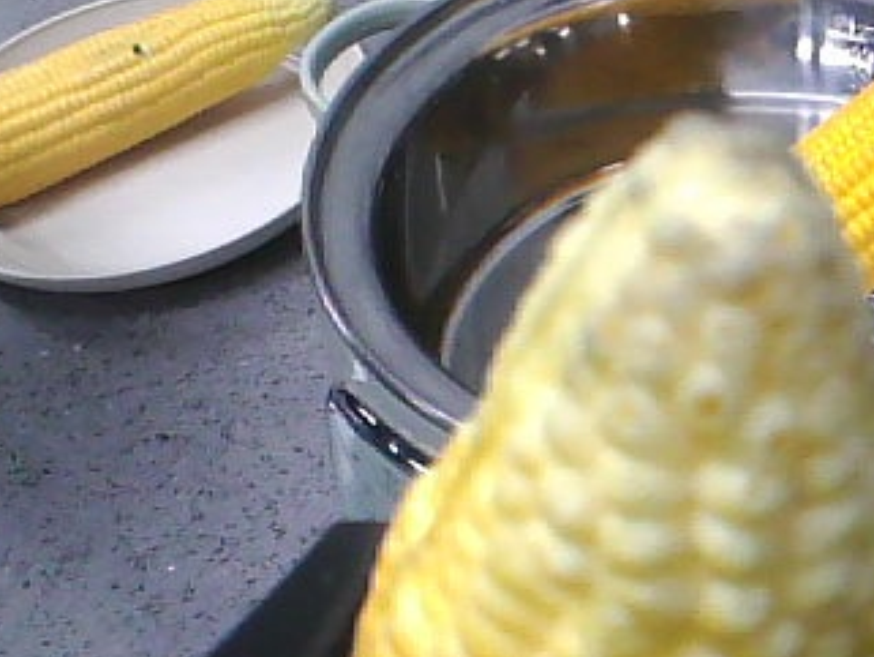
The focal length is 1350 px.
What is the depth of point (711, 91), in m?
0.465
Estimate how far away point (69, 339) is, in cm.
53.0
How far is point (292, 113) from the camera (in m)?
0.609
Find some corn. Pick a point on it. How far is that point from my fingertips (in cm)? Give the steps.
Where the fingertips would meet: pixel (627, 626), depth ≈ 12.0 cm
Corn: pixel (34, 124), depth ≈ 55.5 cm
Ahead = object depth − fingertip depth = 55.5 − 12.0 = 43.5 cm
Right of the fingertips ≈ -24.4 cm
Down from the fingertips ≈ -9.9 cm
Distance = √(ahead² + right² + down²) = √(43.5² + (-24.4)² + (-9.9)²) = 50.8 cm
